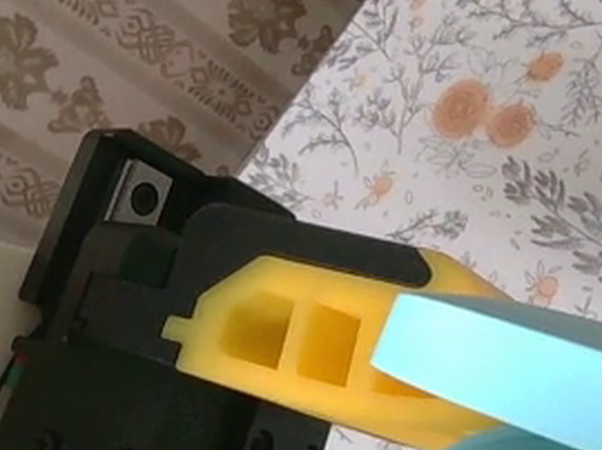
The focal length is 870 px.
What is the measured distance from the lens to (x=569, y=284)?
0.418m

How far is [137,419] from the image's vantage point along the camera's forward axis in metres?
0.150

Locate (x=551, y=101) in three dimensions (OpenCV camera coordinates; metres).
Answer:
(0.139, -0.069, 0.473)

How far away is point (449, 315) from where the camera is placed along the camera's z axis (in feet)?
0.244

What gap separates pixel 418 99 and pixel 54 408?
0.434 m

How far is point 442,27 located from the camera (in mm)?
558

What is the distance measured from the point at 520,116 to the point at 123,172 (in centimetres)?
36.6

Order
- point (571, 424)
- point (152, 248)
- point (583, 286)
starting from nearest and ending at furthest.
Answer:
point (571, 424) → point (152, 248) → point (583, 286)

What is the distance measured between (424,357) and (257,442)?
0.330ft

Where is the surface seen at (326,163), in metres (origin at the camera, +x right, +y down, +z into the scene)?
(0.018, -0.041, 0.578)

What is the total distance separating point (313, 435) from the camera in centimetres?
17.6

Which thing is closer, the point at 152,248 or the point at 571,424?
the point at 571,424

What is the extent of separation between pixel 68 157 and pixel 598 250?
397 mm

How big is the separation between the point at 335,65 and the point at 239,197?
1.510 ft

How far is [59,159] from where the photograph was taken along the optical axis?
647mm

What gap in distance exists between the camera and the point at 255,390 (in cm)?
12.1

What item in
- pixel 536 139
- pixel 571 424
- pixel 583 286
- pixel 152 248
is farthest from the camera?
pixel 536 139

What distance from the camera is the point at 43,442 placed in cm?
13.8

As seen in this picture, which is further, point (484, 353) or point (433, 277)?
point (433, 277)

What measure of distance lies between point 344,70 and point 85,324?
0.492 metres

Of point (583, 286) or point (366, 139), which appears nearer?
point (583, 286)

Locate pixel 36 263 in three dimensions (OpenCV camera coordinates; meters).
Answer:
(-0.045, 0.007, 0.153)

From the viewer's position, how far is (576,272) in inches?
16.50
